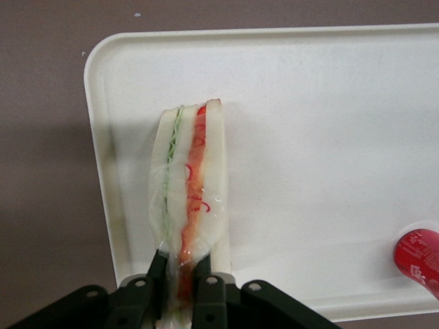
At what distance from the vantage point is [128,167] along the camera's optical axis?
0.223 meters

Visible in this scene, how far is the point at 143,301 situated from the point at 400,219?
0.823 ft

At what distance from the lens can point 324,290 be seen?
0.265 metres

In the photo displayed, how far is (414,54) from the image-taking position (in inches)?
8.59

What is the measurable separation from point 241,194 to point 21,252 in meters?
0.204

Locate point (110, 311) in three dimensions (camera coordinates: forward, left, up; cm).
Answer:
(9.7, 4.1, -5.3)

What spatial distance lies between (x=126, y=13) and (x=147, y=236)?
182 mm

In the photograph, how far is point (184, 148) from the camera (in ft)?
0.544

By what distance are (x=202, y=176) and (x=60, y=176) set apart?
0.480 feet

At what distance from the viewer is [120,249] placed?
0.239 m

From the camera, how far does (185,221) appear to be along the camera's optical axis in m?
0.135

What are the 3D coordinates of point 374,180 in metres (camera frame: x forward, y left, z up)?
(0.241, -0.139, -0.012)

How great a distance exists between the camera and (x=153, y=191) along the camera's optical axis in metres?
0.150

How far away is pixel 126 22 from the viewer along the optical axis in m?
0.201

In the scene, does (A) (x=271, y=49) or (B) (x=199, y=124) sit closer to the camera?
(B) (x=199, y=124)

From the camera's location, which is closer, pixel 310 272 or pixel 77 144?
pixel 77 144

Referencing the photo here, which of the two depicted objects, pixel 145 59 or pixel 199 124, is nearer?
pixel 199 124
